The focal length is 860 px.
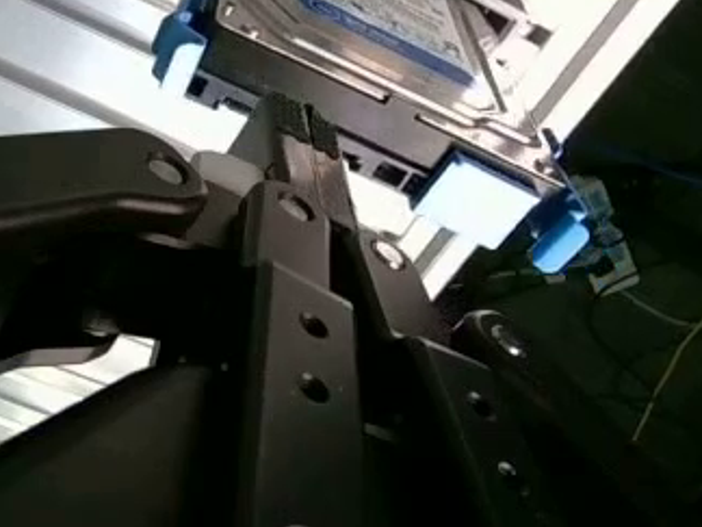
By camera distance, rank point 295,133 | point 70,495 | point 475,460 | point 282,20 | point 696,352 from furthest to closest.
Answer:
point 696,352 > point 282,20 > point 295,133 > point 475,460 > point 70,495

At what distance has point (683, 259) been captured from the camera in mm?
1447

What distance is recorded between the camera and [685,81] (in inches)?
51.04

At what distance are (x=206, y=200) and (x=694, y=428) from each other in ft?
5.767

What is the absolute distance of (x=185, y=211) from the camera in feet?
0.359

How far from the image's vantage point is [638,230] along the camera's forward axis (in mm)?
1425

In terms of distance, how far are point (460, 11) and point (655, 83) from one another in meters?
1.093

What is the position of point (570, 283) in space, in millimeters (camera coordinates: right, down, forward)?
(362, 30, 1496)

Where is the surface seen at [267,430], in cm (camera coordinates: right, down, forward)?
(-0.8, 1.5, 7.7)

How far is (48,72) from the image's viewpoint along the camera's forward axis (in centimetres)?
36.1

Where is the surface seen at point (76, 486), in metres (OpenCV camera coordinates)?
(-0.023, 0.018, 0.069)

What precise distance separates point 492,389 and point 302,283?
0.026 m

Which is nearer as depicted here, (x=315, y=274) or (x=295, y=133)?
(x=315, y=274)

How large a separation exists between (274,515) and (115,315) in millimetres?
48

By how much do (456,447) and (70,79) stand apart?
32.0cm

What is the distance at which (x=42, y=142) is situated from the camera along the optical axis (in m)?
0.101

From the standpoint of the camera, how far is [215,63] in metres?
0.198

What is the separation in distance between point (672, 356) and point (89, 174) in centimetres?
162.8

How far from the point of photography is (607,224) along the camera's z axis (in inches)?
55.93

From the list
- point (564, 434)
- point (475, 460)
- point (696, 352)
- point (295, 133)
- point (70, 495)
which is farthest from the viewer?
point (696, 352)

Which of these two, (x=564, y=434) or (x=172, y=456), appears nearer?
(x=172, y=456)

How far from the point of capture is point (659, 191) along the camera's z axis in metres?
1.401
